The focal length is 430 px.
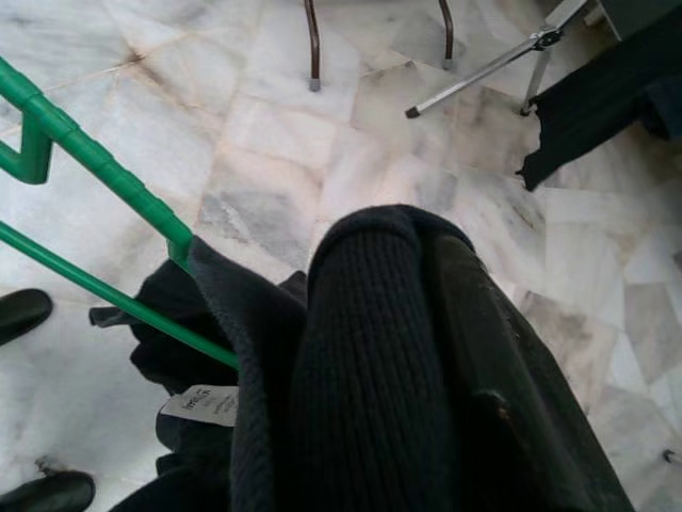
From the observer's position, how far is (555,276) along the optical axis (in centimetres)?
122.9

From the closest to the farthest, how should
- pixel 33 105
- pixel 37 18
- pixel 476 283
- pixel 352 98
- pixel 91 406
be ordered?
pixel 476 283 → pixel 33 105 → pixel 91 406 → pixel 37 18 → pixel 352 98

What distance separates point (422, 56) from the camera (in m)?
1.293

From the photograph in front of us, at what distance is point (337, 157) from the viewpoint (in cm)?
107.0

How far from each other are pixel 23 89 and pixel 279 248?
2.743ft

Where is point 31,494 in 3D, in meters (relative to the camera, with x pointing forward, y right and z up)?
(0.656, -0.468, -0.364)

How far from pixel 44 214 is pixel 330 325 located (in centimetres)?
92.4

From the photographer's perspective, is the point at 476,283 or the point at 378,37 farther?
the point at 378,37

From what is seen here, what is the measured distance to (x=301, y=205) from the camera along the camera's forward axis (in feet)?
3.270

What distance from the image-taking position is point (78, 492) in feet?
2.236

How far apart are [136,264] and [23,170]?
77.1 cm

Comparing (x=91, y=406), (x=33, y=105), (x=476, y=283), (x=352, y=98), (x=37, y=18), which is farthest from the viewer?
(x=352, y=98)

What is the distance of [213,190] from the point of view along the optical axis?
935 millimetres

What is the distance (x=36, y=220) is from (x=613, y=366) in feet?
4.709

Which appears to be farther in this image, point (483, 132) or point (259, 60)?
point (483, 132)

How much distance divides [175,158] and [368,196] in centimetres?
45.0

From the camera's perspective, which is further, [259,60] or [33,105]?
[259,60]

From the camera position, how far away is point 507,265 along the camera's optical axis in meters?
1.171

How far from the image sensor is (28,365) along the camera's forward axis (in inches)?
28.49

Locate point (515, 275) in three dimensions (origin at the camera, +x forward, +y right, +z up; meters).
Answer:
(1.171, 0.470, -0.062)

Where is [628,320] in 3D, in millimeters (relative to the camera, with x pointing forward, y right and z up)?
(1287, 855, -202)

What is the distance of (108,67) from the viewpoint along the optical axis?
3.051 ft

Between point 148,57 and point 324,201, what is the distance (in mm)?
510
